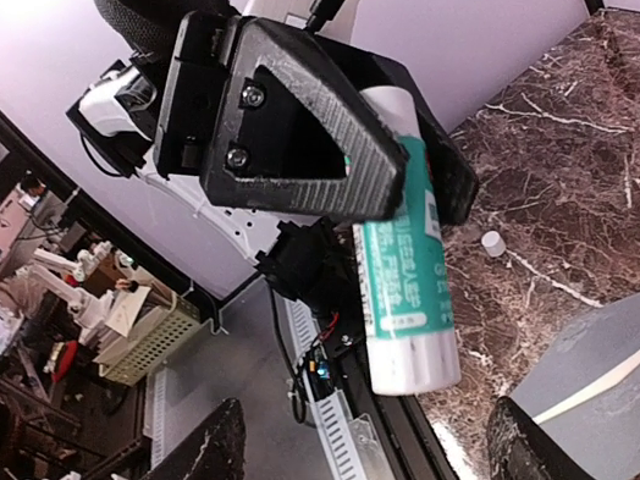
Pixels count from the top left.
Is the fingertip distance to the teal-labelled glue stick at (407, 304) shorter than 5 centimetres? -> Yes
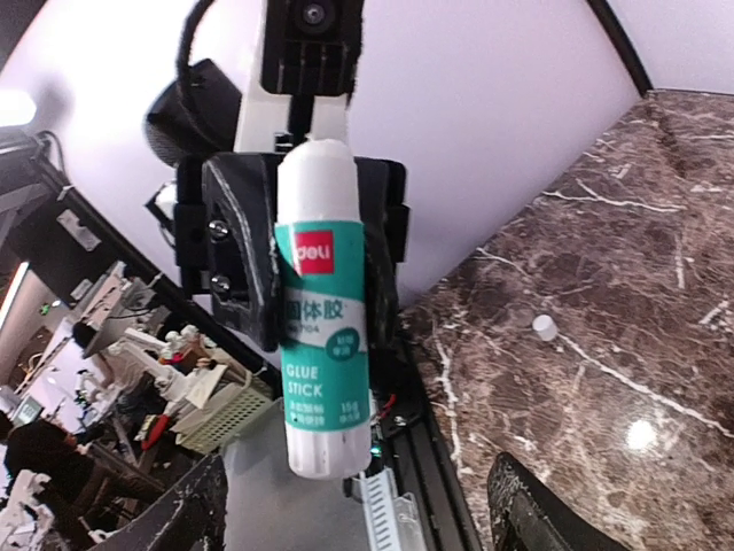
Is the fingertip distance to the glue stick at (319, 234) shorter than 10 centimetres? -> Yes
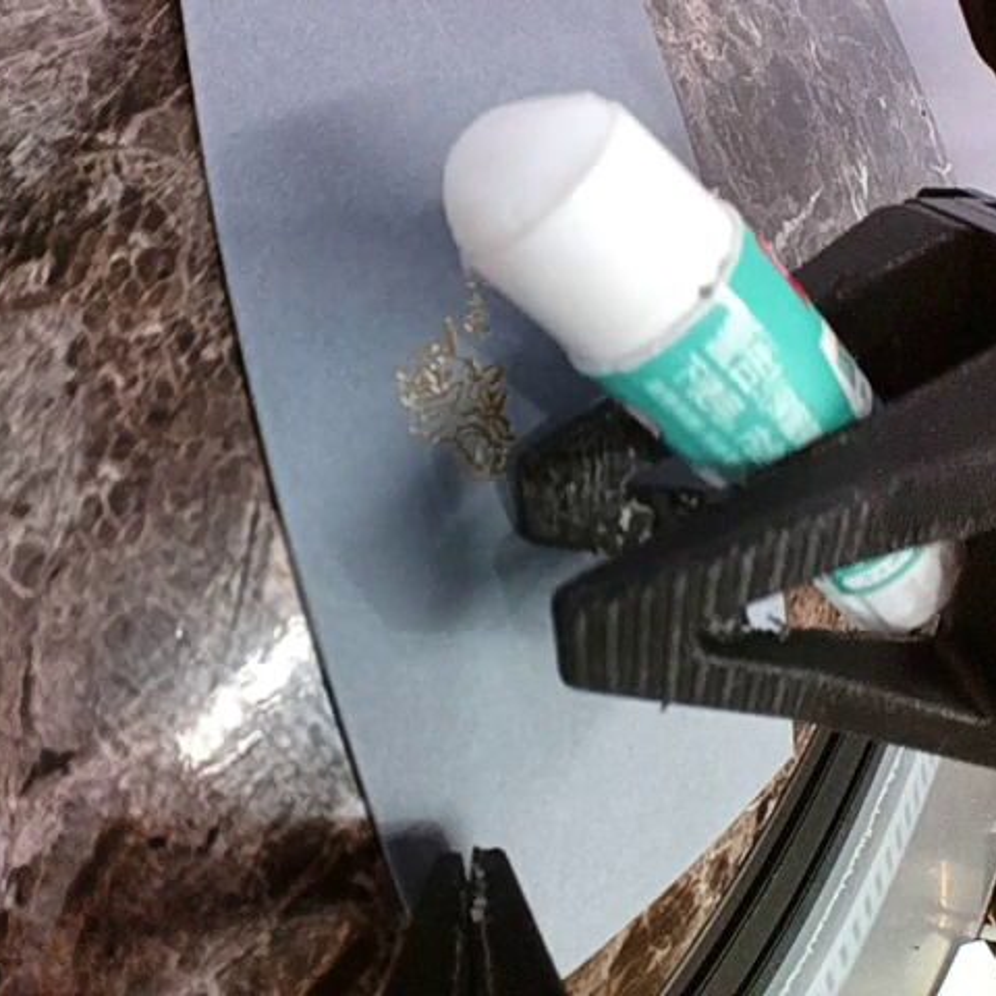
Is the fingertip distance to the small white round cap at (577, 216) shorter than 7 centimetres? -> No
